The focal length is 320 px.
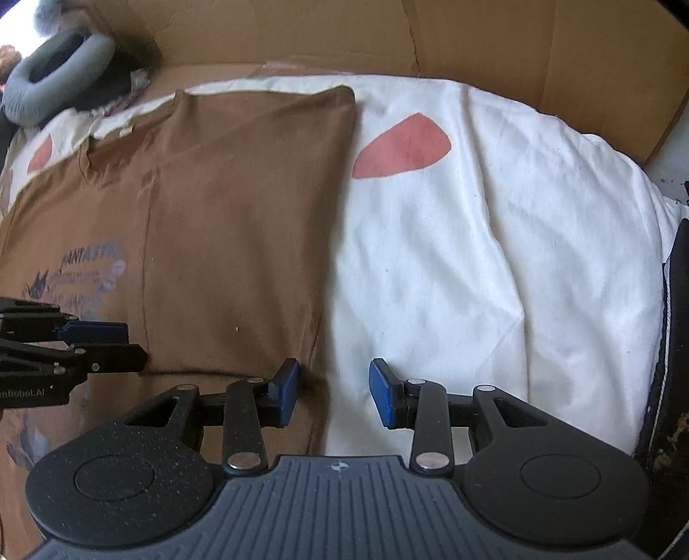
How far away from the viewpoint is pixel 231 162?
0.750 feet

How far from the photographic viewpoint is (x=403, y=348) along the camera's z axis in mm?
159

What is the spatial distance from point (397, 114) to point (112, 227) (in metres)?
0.27

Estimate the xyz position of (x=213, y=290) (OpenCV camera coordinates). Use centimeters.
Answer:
(-8.1, -0.2, 19.0)

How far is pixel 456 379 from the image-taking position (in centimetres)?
14.7

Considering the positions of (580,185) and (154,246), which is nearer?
(580,185)

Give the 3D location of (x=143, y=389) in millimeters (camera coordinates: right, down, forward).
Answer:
(-132, 63, 176)

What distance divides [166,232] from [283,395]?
0.602ft

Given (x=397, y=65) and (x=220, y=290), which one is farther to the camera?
(x=397, y=65)

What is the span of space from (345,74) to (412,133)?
153mm

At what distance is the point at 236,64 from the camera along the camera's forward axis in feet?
1.17

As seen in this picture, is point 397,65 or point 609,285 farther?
point 397,65

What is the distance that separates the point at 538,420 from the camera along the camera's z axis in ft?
0.22

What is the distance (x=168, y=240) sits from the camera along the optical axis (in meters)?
0.21

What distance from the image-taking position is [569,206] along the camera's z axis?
0.16 metres

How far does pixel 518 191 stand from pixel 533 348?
0.319 feet

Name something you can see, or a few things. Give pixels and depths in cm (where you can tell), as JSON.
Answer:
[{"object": "white sheet", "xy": [452, 241], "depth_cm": 17.3}, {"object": "grey neck pillow", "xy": [51, 73]}]

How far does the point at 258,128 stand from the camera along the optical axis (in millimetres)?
237
